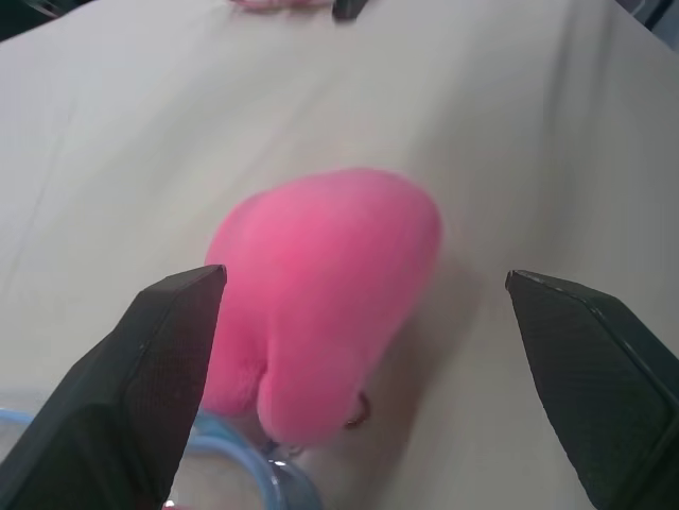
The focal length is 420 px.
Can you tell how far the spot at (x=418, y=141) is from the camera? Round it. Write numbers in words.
Ten inches

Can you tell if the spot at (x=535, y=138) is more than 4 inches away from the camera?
Yes

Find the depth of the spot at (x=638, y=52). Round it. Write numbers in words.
Nine inches

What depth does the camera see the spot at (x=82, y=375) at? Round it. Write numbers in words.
Two inches

